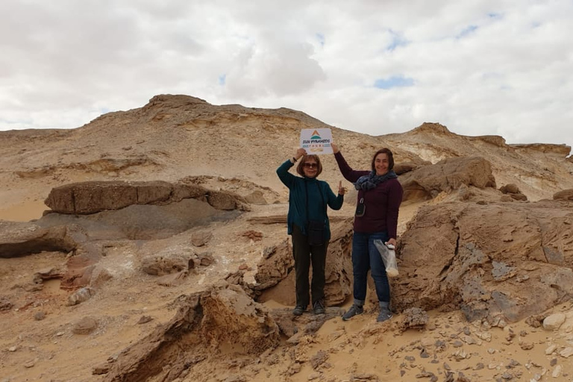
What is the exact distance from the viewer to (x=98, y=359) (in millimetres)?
4316

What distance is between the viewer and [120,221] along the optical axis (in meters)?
8.65

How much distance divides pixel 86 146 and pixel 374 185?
923 inches

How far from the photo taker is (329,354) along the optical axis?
106 inches

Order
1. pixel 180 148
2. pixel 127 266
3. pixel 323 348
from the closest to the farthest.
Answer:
pixel 323 348 → pixel 127 266 → pixel 180 148

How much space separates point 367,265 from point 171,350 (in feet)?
5.90

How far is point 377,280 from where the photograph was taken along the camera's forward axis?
296 cm

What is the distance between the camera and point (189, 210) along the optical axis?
917 cm

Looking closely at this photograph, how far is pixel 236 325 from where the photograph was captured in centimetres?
308

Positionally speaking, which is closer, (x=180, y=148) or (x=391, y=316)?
(x=391, y=316)

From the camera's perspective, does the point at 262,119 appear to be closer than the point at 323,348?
No

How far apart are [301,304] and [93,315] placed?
12.0 ft

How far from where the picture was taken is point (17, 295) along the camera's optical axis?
637cm

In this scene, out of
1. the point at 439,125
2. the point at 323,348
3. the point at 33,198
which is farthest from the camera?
the point at 439,125

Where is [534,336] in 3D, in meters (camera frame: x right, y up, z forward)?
(1.39, -0.82, 2.21)

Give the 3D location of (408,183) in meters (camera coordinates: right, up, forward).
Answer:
(2.99, 0.19, 9.69)

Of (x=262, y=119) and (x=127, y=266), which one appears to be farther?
(x=262, y=119)

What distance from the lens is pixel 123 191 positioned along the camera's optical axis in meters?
8.94

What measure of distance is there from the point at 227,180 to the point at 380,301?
632 inches

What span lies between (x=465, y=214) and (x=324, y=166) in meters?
18.6

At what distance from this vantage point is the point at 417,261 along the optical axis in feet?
10.6

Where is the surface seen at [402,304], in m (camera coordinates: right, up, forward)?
(0.88, -0.87, 3.01)

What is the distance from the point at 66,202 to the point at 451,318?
8521 mm
